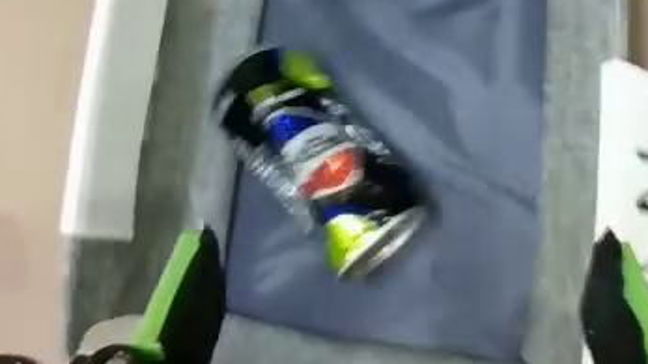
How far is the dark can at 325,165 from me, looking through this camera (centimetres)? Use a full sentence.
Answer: The distance from the camera to the dark can at 325,165 is 29.8 centimetres.
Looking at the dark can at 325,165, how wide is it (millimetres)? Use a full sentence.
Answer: The dark can at 325,165 measures 50 millimetres across.
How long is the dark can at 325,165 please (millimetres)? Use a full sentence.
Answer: The longest measurement of the dark can at 325,165 is around 114 millimetres.
